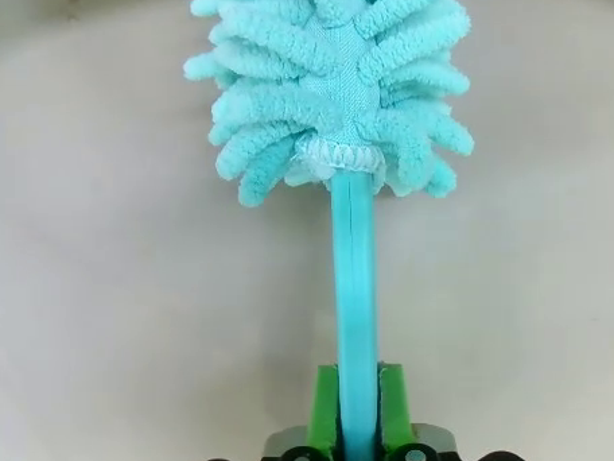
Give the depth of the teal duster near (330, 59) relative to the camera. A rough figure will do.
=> ~11 centimetres
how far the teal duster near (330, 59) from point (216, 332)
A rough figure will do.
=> ~12 centimetres
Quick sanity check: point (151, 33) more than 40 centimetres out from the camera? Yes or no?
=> no
